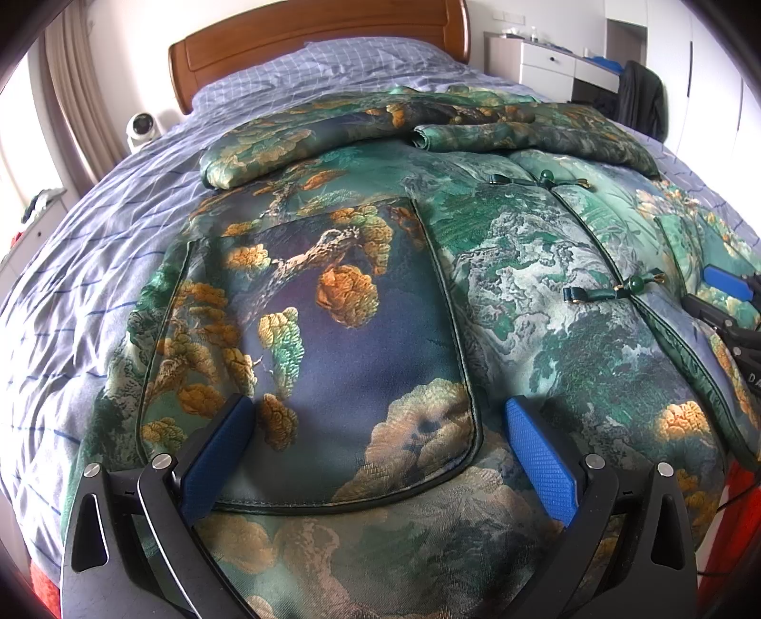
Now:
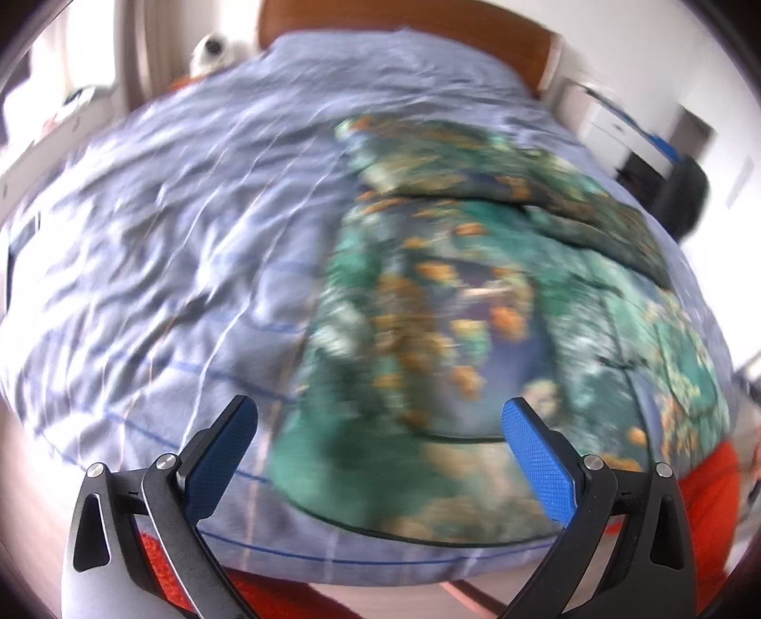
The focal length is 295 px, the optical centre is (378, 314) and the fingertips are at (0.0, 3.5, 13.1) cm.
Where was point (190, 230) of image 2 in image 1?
[74, 300]
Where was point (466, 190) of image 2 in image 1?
[317, 142]
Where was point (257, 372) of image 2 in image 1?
[79, 425]
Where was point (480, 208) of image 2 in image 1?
[341, 154]
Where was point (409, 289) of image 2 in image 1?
[202, 293]
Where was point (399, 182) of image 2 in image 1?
[232, 170]
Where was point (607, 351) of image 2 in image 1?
[585, 274]
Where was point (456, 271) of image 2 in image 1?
[283, 240]
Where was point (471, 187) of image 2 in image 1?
[324, 136]
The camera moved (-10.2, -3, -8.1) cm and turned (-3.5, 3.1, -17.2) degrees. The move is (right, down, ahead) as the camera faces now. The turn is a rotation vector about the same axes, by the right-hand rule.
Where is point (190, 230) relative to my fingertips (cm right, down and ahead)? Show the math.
In image 1: (74, 300)
Lens distortion: too large to triangulate
Depth ≈ 22.3 cm
Right of the camera ≈ -17.3 cm
Down from the camera ≈ -7.8 cm
Offset = (right, down, depth) − fingertips = (-17.3, -7.8, 22.3) − (0.0, 3.5, 13.1) = (-17.3, -11.3, 9.2) cm
Would closing now pinch that exact spot? no
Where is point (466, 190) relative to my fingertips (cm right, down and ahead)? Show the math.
In image 1: (317, 142)
Lens distortion: too large to triangulate
Depth ≈ 26.3 cm
Right of the camera ≈ 8.7 cm
Down from the camera ≈ -12.2 cm
Offset = (right, down, depth) − fingertips = (8.7, -12.2, 26.3) − (0.0, 3.5, 13.1) = (8.7, -15.7, 13.2) cm
Would closing now pinch that exact spot? no
